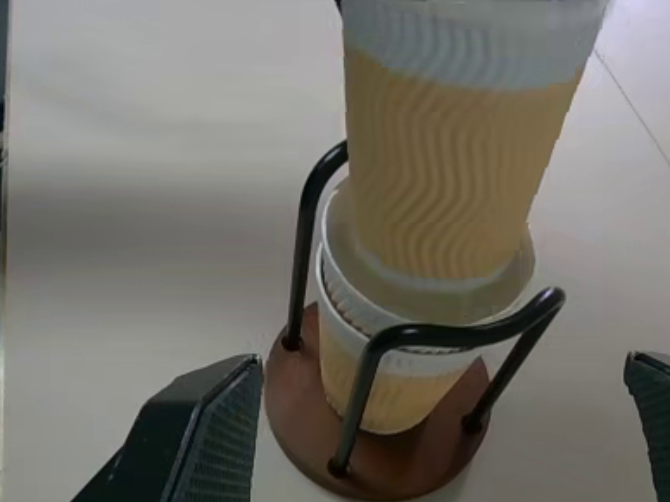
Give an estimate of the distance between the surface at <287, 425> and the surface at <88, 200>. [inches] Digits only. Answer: 6.4
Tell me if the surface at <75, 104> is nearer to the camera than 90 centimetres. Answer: Yes
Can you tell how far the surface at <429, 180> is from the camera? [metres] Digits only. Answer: 0.168
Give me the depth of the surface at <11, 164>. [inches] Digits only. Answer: 14.7
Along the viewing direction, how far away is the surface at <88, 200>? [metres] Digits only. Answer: 0.365
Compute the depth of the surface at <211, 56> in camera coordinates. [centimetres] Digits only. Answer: 44.1
